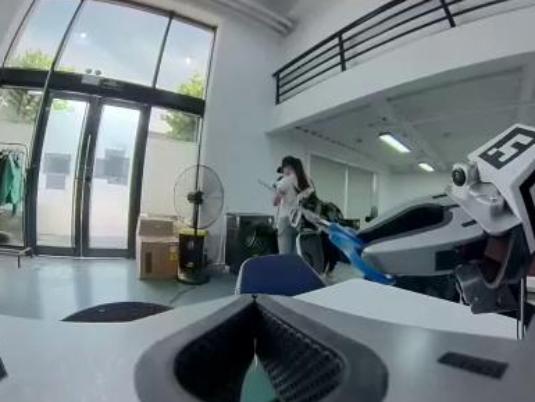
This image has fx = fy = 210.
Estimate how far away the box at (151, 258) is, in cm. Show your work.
Actual span ≈ 51.7 cm
Opposite edges: (136, 258), (177, 258)
Apparent span = 177 - 136 = 41 px
Distance from the camera = focal length × actual span / apparent span = 210 × 51.7 / 41 = 264.8 cm
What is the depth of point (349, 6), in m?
2.576
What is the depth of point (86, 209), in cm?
271.5
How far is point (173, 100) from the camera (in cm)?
334.9
